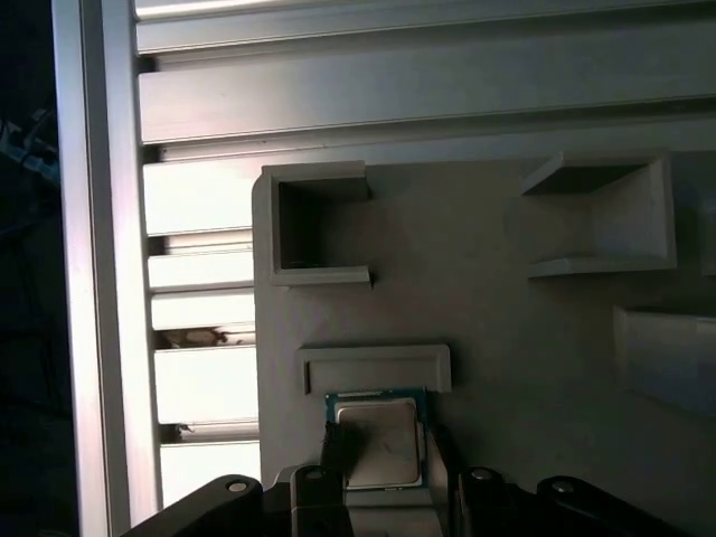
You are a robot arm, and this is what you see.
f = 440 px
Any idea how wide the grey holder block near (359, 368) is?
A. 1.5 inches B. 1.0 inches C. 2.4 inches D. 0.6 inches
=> D.
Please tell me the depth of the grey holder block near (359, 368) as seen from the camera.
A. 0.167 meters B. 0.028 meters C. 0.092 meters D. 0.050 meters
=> A.
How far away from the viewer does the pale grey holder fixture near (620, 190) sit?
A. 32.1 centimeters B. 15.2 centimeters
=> B.
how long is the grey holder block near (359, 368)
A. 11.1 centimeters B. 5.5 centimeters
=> B.
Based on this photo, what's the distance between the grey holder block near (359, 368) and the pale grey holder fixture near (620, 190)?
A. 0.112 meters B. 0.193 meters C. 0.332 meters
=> A.
